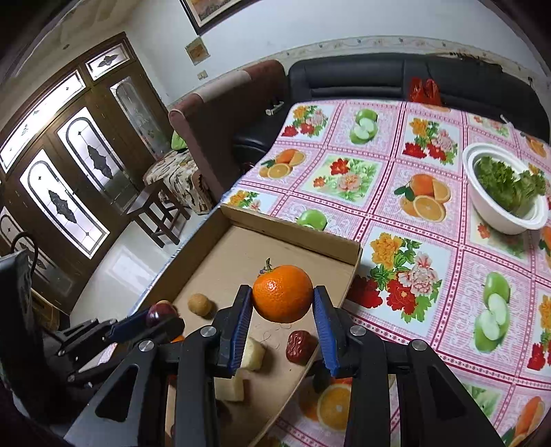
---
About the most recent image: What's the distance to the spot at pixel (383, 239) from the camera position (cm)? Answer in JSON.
{"value_cm": 22.0}
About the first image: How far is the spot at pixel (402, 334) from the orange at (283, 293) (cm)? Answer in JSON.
{"value_cm": 13.2}
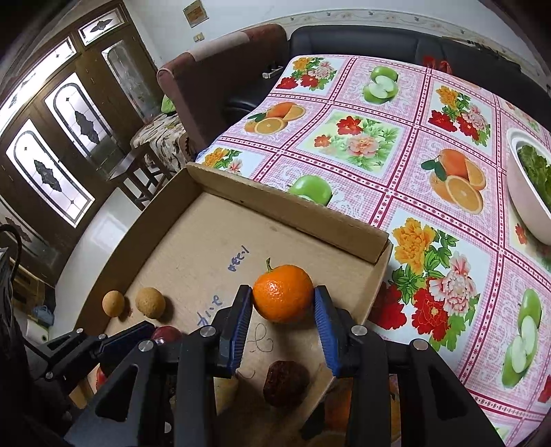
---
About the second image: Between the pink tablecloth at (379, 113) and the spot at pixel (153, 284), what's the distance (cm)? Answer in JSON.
{"value_cm": 32.3}
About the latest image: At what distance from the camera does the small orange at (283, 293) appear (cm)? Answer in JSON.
{"value_cm": 11.1}
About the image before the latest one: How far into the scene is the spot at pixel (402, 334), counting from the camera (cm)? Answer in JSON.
{"value_cm": 15.5}
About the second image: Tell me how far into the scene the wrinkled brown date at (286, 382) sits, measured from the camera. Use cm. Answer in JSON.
{"value_cm": 10.0}
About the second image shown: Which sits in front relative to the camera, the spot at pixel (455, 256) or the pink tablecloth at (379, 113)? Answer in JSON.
{"value": "spot at pixel (455, 256)"}
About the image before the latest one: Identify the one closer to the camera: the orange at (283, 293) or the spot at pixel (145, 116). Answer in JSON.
{"value": "orange at (283, 293)"}
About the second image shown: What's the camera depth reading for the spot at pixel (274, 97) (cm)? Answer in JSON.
{"value_cm": 29.2}
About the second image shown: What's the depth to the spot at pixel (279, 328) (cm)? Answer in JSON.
{"value_cm": 13.3}
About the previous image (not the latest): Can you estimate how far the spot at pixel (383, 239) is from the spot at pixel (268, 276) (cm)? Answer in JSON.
{"value_cm": 16.0}
